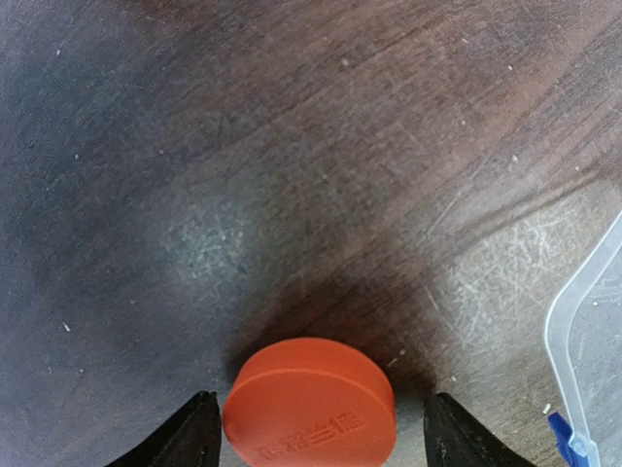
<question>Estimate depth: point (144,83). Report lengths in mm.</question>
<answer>82 millimetres</answer>
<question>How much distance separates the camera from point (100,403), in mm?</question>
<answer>114 millimetres</answer>
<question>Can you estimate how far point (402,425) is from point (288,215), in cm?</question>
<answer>8.0 centimetres</answer>
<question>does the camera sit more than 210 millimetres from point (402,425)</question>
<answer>No</answer>
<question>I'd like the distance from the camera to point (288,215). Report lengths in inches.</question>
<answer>3.4 inches</answer>
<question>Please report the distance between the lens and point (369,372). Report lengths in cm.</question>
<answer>8.5 centimetres</answer>
